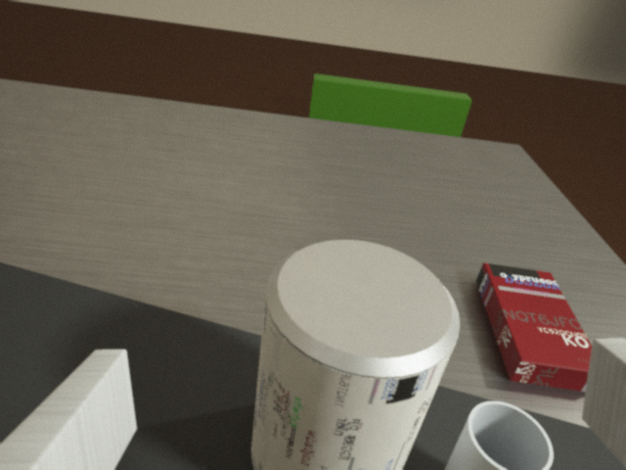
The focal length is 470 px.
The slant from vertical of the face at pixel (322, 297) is 90°.
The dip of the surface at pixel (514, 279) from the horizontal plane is 0°.
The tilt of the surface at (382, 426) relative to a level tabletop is 90°.
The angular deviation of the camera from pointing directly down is 56°.
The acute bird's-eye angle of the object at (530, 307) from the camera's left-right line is 86°.
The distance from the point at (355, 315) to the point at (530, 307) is 8.4 inches.
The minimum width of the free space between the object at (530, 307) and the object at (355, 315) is 3.7 inches.
